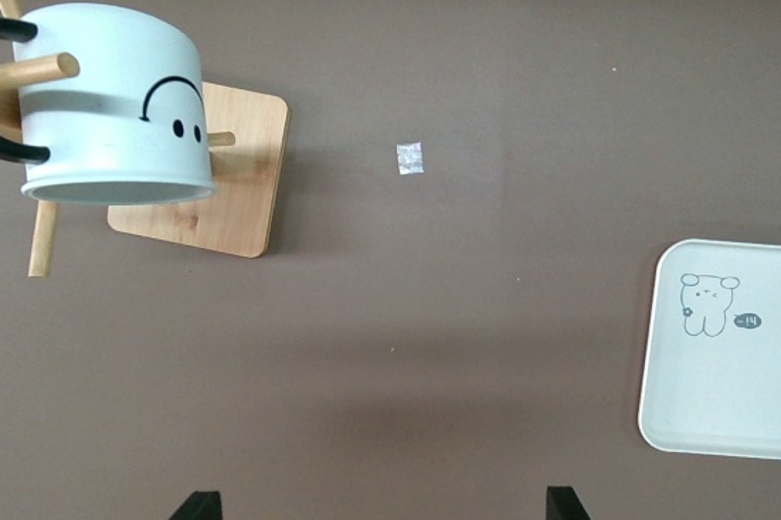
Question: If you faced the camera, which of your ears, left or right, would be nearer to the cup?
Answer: Right.

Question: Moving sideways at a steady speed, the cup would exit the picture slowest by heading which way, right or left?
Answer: Right.

